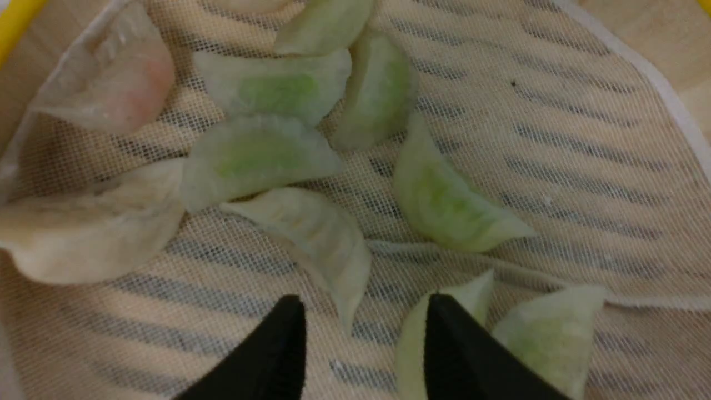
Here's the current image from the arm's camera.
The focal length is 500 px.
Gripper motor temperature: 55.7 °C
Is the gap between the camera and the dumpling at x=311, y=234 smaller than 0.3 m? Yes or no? Yes
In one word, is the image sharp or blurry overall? Blurry
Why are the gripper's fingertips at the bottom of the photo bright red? They aren't red; the gripper's fingertips are black.
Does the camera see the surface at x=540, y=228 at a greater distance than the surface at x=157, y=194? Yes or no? Yes
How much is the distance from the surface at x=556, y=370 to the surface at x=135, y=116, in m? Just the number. 0.155
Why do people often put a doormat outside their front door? It lets people wipe dirt and water off their shoes before coming inside.
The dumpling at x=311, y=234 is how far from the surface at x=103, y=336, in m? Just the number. 0.070
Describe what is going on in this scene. A number of crescent-shaped pieces that look like dumplings are scattered on a mesh cloth inside a container with pale, wood-coloured sides. Most are pale green or whitish, and one has a pinkish tint. Two dark gripper fingers reach in from the bottom of the view.
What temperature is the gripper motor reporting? 55.7 °C
